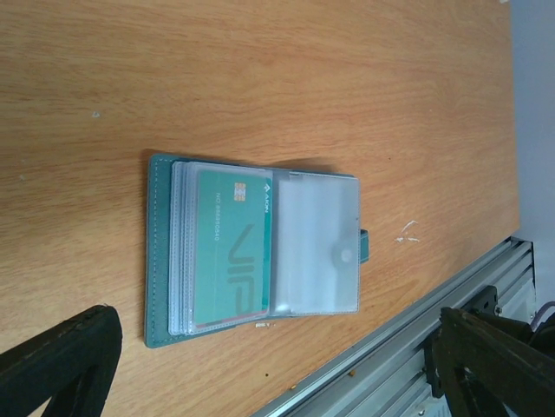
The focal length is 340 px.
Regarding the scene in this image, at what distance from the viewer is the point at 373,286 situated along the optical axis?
0.316 meters

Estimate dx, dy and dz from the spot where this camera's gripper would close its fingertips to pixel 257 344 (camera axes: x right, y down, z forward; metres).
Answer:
(-0.012, 0.061, 0.137)

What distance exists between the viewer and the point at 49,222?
156 mm

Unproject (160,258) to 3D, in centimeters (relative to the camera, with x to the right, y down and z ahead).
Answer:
(-6.0, 2.8, 17.9)

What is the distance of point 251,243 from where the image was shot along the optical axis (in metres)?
0.211

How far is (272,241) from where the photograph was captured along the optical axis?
0.731 feet

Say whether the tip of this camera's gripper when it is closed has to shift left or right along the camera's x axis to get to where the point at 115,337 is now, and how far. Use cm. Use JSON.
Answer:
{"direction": "left", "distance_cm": 4.5}

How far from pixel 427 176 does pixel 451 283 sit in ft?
0.481

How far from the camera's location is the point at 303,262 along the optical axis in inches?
9.05

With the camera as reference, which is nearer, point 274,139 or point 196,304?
point 196,304

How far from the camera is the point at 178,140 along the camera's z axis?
195 millimetres

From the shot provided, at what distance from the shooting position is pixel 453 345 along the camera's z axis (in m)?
0.083

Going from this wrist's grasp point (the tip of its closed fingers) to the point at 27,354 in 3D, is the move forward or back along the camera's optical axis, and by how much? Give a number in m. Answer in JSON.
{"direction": "back", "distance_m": 0.029}

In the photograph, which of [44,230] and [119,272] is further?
[119,272]

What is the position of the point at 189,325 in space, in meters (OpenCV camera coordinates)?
(-0.046, 0.064, 0.182)

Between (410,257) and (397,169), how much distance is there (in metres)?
0.095

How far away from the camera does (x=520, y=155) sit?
1.934 ft

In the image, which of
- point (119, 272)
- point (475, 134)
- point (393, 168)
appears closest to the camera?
point (119, 272)

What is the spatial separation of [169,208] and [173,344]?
0.259ft

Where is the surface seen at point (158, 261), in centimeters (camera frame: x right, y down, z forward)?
(-6.1, 2.9, 17.8)

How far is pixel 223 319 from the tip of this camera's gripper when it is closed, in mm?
111

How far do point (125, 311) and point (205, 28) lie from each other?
0.556 feet

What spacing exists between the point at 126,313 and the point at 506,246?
0.609 m

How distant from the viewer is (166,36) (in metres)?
0.189

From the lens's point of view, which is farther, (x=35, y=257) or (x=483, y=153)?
(x=483, y=153)

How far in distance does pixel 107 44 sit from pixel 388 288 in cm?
30.3

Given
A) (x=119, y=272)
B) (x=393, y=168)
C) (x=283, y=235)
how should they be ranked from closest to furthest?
(x=119, y=272), (x=283, y=235), (x=393, y=168)
